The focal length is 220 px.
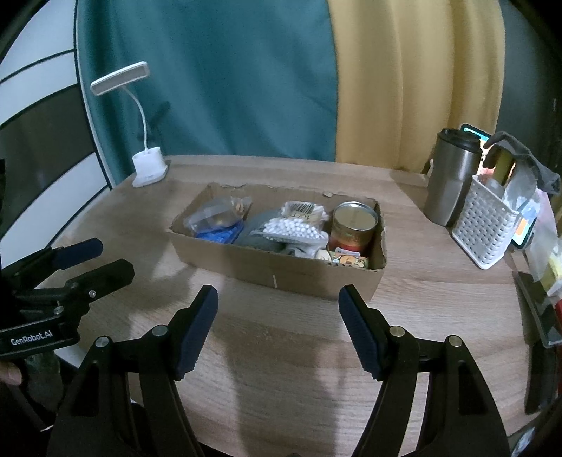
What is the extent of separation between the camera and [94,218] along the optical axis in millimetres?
414

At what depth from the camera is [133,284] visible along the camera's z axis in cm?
26.3

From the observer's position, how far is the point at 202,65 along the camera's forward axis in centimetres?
39.6

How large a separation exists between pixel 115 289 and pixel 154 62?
613mm

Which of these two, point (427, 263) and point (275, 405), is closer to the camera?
point (275, 405)

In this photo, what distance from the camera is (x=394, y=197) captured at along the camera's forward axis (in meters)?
0.39

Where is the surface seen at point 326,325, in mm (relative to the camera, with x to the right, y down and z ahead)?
(52, 103, 212)

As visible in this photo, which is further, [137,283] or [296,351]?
[137,283]

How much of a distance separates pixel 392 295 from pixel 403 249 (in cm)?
8.7

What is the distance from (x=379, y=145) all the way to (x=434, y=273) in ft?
1.11

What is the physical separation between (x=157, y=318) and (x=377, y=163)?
0.55m

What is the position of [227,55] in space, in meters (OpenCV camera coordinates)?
(-0.116, -0.402, 0.372)

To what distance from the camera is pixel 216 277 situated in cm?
27.1

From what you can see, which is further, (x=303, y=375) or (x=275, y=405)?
(x=303, y=375)

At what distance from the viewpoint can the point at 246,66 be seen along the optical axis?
0.39 metres

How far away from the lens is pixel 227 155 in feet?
1.96

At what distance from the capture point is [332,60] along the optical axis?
0.34 m
